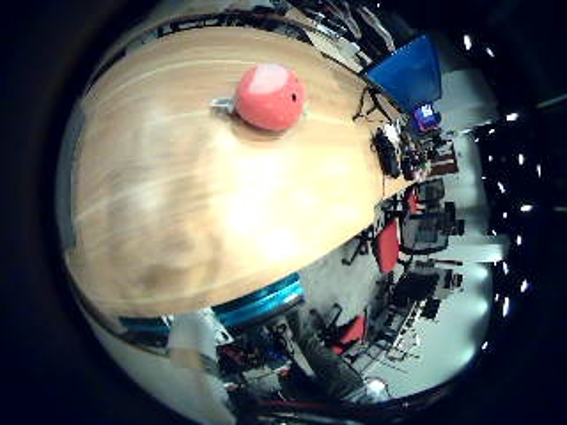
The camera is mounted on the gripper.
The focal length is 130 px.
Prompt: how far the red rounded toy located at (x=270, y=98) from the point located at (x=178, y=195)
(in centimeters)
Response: approximately 19.2 cm

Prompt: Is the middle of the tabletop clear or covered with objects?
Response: Clear

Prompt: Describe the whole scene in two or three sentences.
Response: A fisheye view looks down on a light wooden tabletop in a cluttered room. A rounded red and pink object sits near the top of the table. Beyond the table are chairs, some of them red, assorted equipment and a blue panel.

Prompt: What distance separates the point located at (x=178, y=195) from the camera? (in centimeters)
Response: approximately 15.5 cm

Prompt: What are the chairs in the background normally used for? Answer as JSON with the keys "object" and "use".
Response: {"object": "chair", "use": "sitting on"}

